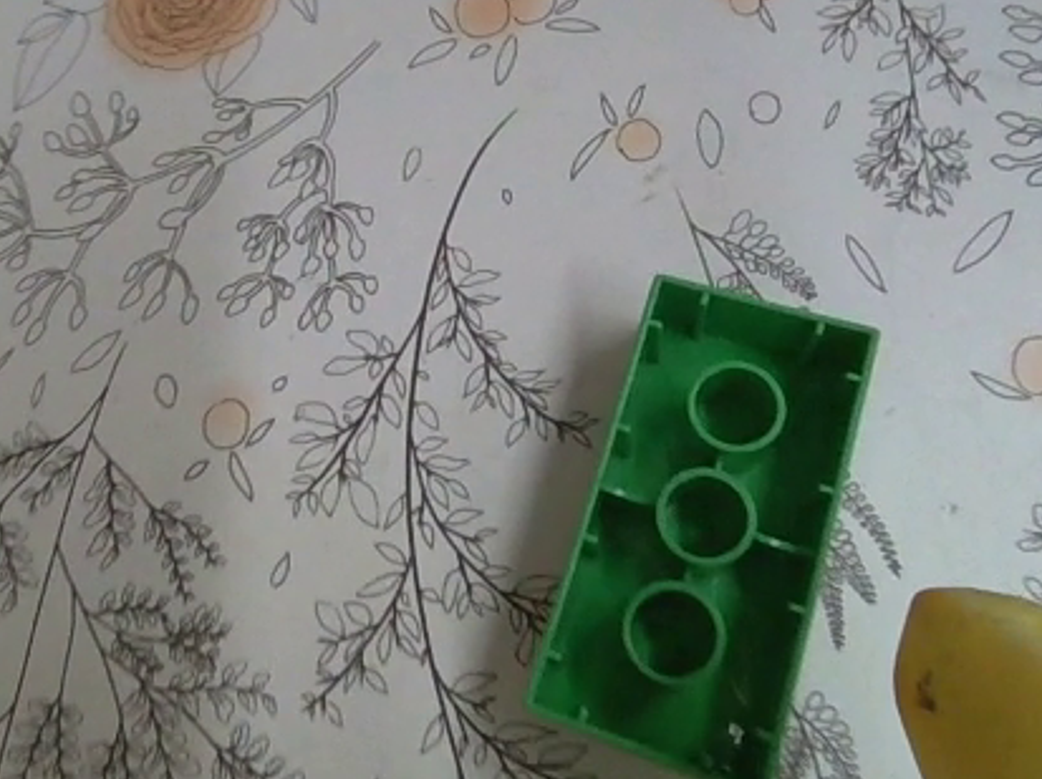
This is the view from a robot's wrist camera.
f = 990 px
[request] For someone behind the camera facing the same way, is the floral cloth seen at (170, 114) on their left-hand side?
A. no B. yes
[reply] B
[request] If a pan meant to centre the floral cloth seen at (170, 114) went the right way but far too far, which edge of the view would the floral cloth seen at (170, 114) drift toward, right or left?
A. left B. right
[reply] B
